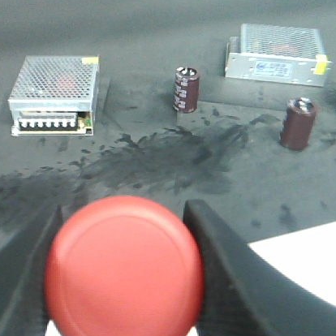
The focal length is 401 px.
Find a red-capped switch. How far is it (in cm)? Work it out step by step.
Position in the image: (123, 269)
Edge pixels: (45, 268), (202, 268)
Apparent size = 202 - 45 = 157 px
Physical size ≈ 3.5 cm
Depth = focal length · physical size / apparent size = 401 · 3.5 / 157 = 8.9 cm
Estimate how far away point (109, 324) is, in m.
0.083
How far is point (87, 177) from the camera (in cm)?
41.9
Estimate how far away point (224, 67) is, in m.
0.595
